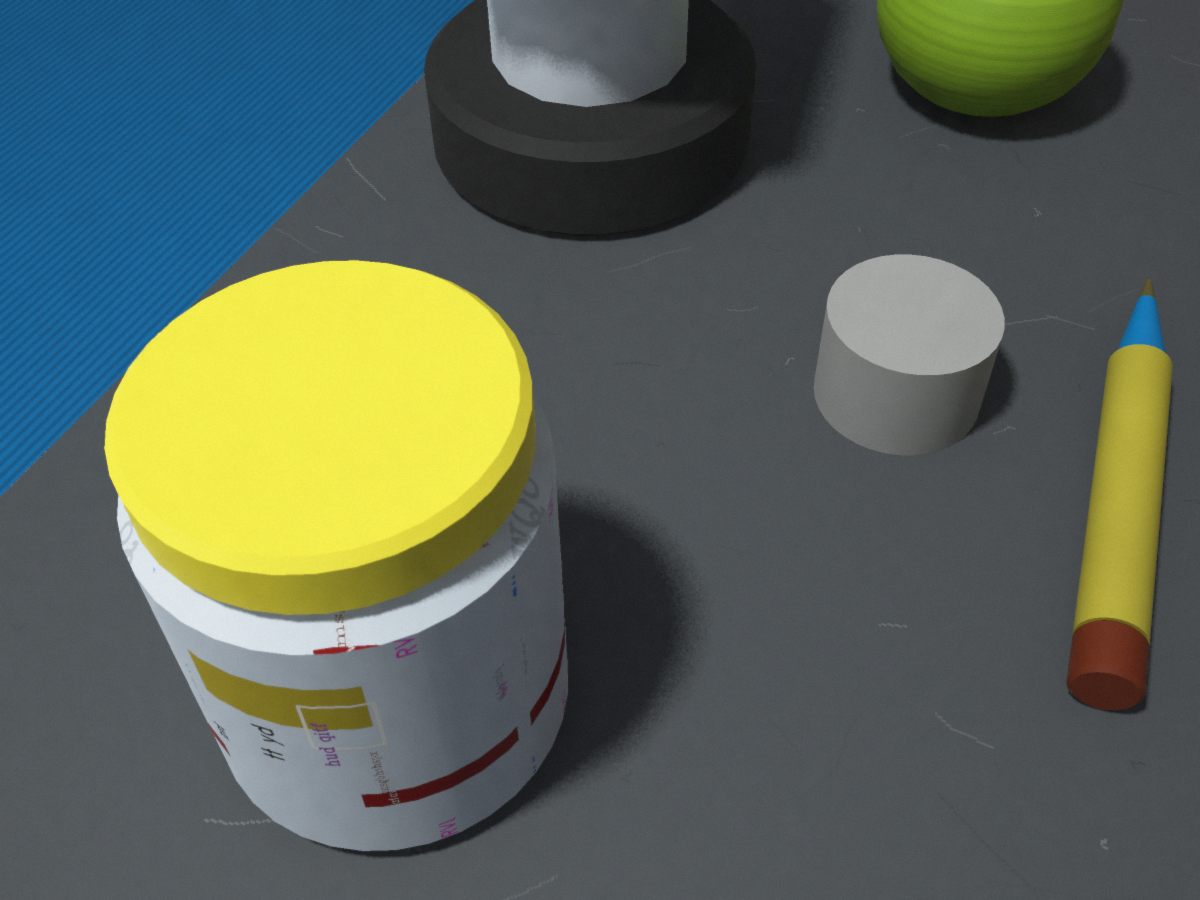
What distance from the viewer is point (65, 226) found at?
184.5 centimetres

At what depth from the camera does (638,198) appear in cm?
39.1

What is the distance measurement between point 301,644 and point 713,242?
0.753 ft

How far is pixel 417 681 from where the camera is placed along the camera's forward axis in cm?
22.3

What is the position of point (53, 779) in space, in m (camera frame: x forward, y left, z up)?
(0.286, 0.121, -0.073)

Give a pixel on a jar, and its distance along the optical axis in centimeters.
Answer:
(351,545), 20.0 centimeters

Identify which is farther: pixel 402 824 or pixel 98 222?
pixel 98 222

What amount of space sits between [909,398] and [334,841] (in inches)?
6.84

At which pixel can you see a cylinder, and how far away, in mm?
(906,353), 326 mm

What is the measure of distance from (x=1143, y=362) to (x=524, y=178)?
0.18 m

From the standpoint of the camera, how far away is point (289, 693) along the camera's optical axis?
220 mm

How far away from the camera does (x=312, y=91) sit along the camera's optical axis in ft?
6.74

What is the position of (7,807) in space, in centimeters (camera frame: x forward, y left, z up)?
(28.2, 12.9, -7.8)

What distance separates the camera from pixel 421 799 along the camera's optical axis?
25.4 cm

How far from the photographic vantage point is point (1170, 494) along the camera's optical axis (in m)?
0.33

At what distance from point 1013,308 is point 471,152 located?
16.8 cm

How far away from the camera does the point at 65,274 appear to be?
1778mm

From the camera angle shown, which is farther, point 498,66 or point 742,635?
point 498,66

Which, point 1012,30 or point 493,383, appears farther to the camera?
point 1012,30
